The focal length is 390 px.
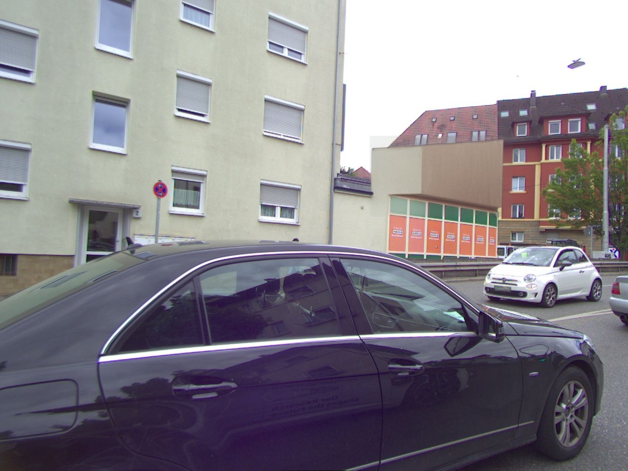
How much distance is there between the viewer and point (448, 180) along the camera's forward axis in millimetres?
49295

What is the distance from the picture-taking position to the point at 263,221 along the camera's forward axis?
1362 centimetres

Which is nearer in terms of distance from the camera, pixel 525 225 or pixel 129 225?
pixel 129 225

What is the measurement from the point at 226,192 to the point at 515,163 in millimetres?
43992

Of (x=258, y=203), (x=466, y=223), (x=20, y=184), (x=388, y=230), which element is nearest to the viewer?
(x=20, y=184)

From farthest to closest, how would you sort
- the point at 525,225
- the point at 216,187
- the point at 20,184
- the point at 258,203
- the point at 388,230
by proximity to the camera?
the point at 525,225
the point at 388,230
the point at 258,203
the point at 216,187
the point at 20,184

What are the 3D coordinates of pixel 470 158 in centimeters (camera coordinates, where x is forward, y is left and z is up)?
(4842, -1984, 934)

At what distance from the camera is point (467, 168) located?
159 feet

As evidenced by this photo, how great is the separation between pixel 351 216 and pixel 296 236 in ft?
8.81

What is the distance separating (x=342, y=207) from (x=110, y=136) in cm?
950

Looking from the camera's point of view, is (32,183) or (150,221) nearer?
(32,183)

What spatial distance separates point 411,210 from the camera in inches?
684

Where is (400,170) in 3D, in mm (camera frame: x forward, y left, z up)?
(51803, -11774, 8338)

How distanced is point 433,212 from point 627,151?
1473 centimetres

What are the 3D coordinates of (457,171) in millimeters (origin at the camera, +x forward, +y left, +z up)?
(48977, -18355, 7822)

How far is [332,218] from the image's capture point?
1522 cm

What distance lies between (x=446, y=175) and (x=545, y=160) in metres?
11.2

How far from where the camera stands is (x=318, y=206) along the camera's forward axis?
14821 mm

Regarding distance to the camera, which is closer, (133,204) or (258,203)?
(133,204)

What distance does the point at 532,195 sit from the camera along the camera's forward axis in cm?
4556

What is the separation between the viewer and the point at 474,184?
53696 mm

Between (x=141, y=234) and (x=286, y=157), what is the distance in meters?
5.55

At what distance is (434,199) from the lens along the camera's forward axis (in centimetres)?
1803
